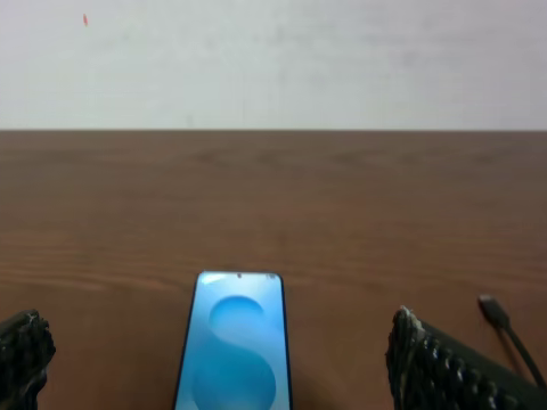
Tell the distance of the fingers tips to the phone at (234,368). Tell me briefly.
The distance separating the phone at (234,368) from the fingertips is 17.1 centimetres.
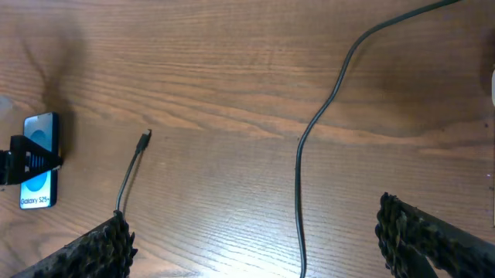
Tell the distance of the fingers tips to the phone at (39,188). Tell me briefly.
The distance separating the phone at (39,188) from the fingertips is 44.8 centimetres.
